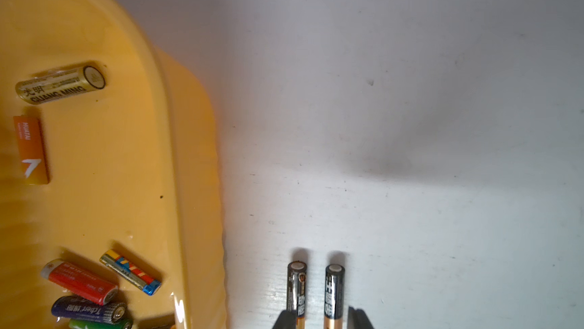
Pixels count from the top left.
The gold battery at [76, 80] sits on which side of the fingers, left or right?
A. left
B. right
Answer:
A. left
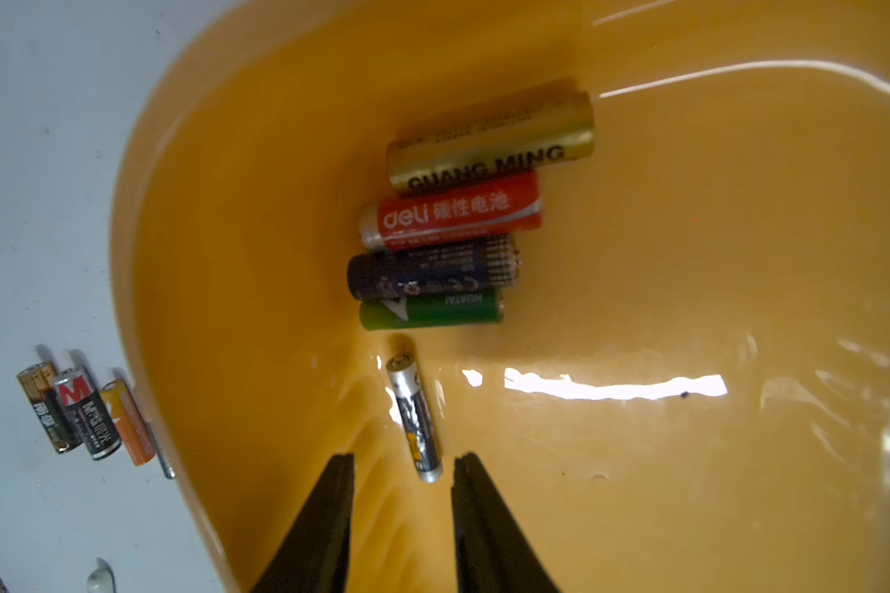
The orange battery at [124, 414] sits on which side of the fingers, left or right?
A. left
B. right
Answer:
A. left
